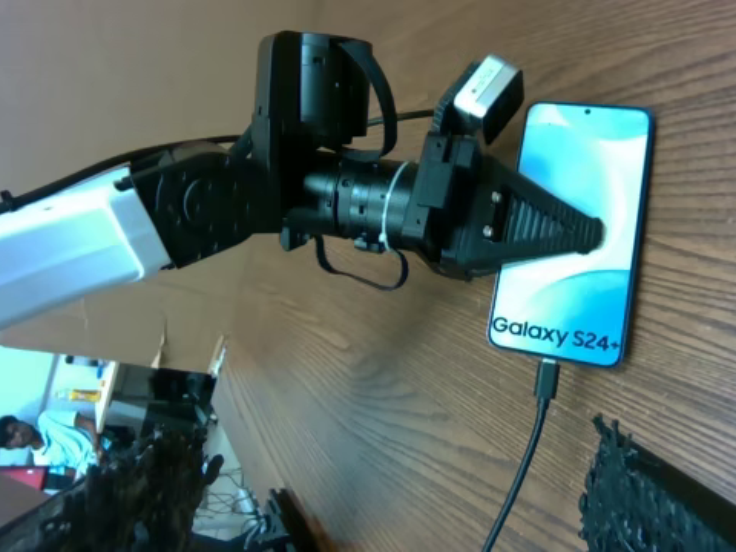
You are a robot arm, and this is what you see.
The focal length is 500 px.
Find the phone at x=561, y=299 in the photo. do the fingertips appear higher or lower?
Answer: lower
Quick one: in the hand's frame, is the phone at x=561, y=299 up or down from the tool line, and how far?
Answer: down: 6.5cm
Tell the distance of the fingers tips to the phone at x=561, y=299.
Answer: 22.3cm
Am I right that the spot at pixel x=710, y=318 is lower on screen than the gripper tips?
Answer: no
